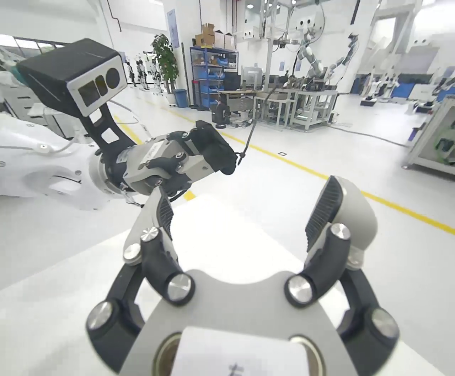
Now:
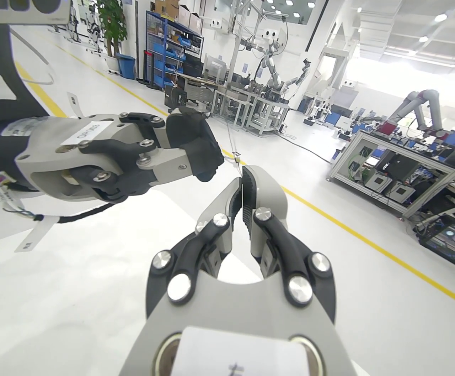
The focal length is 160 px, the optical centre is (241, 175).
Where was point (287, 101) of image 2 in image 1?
[334, 86]
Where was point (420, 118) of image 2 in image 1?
out of view
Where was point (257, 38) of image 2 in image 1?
[291, 32]
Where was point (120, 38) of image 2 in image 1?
[174, 77]
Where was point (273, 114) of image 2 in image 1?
[319, 104]
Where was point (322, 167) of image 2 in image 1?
[394, 153]
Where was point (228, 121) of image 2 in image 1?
[270, 123]
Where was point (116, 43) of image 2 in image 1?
[172, 82]
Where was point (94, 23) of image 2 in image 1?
[156, 71]
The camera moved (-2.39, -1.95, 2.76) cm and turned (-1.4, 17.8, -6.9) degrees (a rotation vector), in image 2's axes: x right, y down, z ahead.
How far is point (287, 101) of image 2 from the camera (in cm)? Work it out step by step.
Match in image 1: (334, 86)
Lens distortion: small
Corrected for the turn = (334, 86) rotated by (1.4, -17.8, 6.9) degrees = (286, 100)
Disparity in x = 286 - 287 = -1 px, too small to triangulate
Depth: about 418.4 cm
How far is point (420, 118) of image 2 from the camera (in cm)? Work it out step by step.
Match in image 1: out of view, so can't triangulate
Depth: about 240.1 cm
